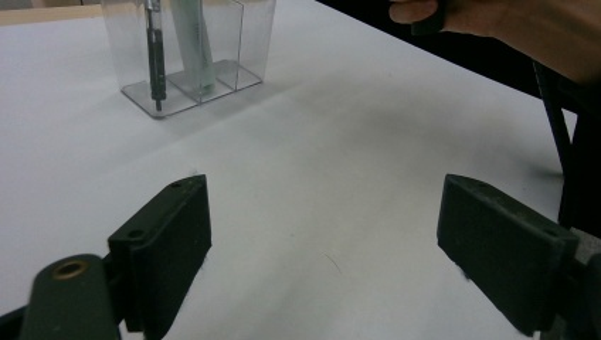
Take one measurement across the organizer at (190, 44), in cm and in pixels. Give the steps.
Real size ≈ 13.3 cm
Edge pixels: (112, 58), (267, 58)
Size in pixels = 267 − 112 = 155 px
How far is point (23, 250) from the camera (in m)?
0.151
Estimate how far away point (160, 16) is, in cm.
19.7
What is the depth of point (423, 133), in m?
0.318
